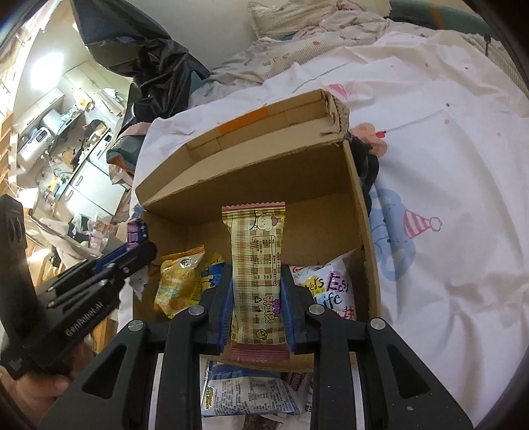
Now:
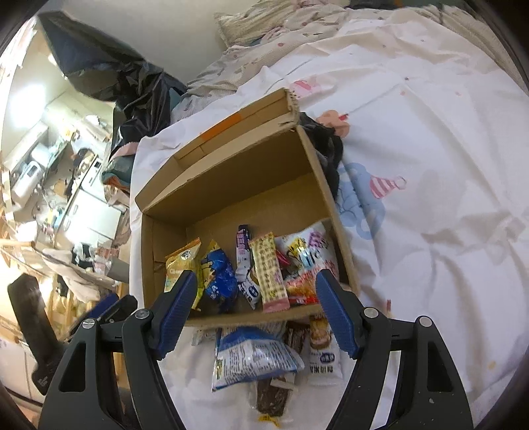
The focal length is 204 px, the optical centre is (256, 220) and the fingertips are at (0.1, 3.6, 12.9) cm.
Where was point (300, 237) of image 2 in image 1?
[317, 276]
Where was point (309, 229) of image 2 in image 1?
[328, 266]
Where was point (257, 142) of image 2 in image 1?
[291, 151]
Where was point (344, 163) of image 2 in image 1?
[377, 187]
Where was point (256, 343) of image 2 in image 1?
[254, 381]
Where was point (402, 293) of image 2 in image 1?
[416, 342]
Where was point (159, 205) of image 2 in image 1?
[161, 202]
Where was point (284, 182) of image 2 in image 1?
[307, 199]
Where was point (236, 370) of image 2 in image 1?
[228, 404]
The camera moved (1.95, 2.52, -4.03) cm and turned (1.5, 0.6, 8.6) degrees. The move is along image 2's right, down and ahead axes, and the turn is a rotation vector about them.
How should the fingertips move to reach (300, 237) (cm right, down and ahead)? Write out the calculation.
Same point in image 1: (317, 276)
Lens distortion: small
Corrected for the turn = (317, 276) rotated by (-1.5, -0.6, -8.6) degrees = (323, 272)
Shift in y = 272 - 237 = 35 px
Pixels from centre = 272 - 220 = 52 px
Depth = (focal length * move down - pixels from centre * move ahead) / shift = (204 * 2.52 - 52 * (-4.03)) / 35 = (514.08 - (-209.56)) / 35 = 723.64 / 35 = 20.7 cm
Right of the camera: about 4.6 cm
Down from the camera: about 1.8 cm
Offset = (right, down, depth) - fingertips = (4.6, 1.8, 20.7) - (0.1, 3.6, 12.9) = (4.5, -1.8, 7.8) cm
Between the fingers? no
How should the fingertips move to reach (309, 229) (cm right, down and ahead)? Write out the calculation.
Same point in image 1: (328, 266)
Lens distortion: too large to triangulate
Depth: about 21.2 cm
Right of the camera: about 5.7 cm
Down from the camera: about 1.0 cm
Offset = (right, down, depth) - fingertips = (5.7, 1.0, 21.2) - (0.1, 3.6, 12.9) = (5.6, -2.6, 8.3) cm
Between the fingers? no
